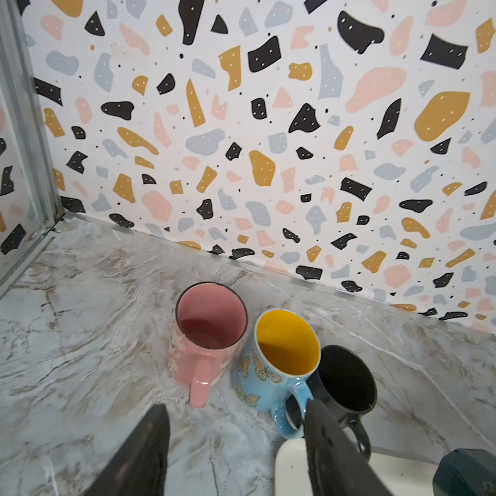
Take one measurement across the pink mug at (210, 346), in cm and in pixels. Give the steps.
Real span: about 7.2 cm
Edges: (173, 329), (231, 357)
Span in pixels = sqrt((231 - 173)^2 + (357 - 329)^2) = 64 px
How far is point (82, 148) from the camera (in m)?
0.467
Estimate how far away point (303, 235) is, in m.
0.541
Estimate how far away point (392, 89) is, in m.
0.370
